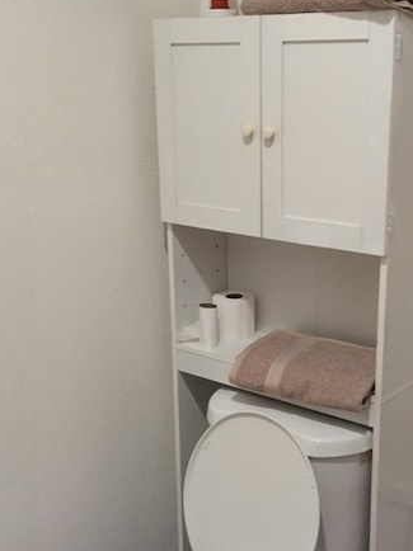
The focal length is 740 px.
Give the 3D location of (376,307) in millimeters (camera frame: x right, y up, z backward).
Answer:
(383, -73, -1645)

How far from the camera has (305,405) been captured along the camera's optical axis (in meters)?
1.60

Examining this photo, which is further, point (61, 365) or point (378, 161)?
point (61, 365)

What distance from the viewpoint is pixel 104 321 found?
173 cm

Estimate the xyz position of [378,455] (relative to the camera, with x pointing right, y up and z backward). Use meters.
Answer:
(0.35, -0.37, -1.48)

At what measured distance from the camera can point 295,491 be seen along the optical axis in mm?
1554

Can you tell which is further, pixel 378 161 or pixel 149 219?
pixel 149 219

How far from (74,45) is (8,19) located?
0.16m

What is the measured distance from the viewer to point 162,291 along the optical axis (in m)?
1.85

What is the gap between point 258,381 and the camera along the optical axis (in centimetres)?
158

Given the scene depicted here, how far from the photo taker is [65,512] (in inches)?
66.9

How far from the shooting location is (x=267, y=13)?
145cm

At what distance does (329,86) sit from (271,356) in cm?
58

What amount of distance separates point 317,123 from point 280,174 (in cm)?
13

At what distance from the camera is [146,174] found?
1769 mm

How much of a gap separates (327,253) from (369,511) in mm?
586

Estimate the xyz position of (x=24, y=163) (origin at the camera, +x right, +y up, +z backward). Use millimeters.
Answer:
(-358, 221, -1520)

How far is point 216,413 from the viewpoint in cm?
169

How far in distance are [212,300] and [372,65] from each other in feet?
2.45

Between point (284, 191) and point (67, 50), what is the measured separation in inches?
20.8
